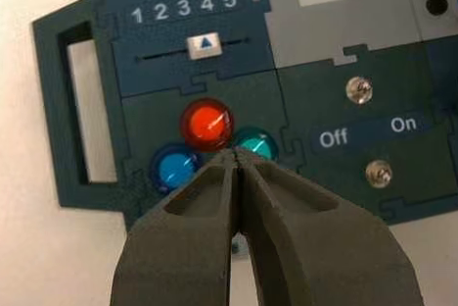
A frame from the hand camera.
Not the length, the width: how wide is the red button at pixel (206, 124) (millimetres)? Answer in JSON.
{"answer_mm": 31}
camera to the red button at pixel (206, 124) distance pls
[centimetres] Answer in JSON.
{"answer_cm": 25.2}
